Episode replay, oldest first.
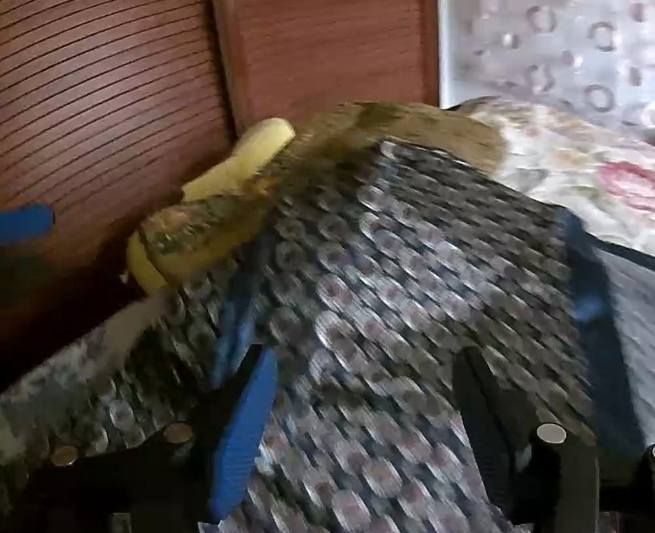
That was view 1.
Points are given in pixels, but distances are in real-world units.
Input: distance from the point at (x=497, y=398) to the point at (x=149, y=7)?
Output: 797 millimetres.
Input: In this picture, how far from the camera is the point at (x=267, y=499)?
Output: 177 millimetres.
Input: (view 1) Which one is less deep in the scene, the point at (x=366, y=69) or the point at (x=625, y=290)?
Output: The point at (x=625, y=290).
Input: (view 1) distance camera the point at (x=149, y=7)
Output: 586 millimetres.
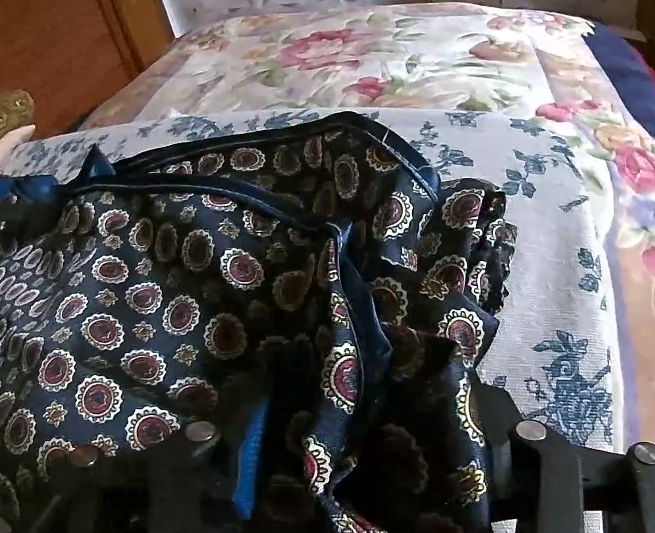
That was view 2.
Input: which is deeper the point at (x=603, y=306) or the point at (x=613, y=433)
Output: The point at (x=603, y=306).
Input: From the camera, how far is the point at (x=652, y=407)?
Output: 327 millimetres.
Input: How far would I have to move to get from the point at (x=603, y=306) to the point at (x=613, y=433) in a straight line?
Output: 66 millimetres.
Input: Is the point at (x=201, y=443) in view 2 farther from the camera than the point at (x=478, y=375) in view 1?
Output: Nope.
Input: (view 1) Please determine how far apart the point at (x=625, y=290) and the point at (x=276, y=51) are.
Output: 790 millimetres.
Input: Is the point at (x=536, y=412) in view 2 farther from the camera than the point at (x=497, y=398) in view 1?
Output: Yep.
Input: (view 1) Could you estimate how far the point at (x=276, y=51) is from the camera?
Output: 781 millimetres.
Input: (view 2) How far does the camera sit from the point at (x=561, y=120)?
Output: 624 millimetres.
